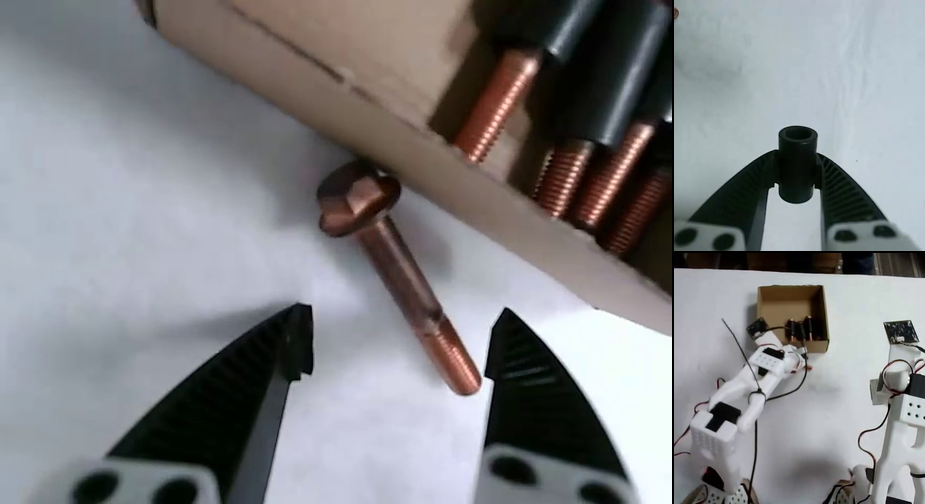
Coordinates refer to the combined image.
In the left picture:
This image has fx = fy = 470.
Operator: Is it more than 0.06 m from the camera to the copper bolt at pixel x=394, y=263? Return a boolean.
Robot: True
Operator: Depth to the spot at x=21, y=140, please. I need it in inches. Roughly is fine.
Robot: 4
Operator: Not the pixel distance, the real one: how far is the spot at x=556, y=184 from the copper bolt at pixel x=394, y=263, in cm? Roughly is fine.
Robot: 5
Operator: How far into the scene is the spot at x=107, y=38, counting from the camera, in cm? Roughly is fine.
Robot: 11
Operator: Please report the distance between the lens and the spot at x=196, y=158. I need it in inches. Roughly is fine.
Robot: 5
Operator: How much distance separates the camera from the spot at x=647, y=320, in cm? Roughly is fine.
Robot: 14
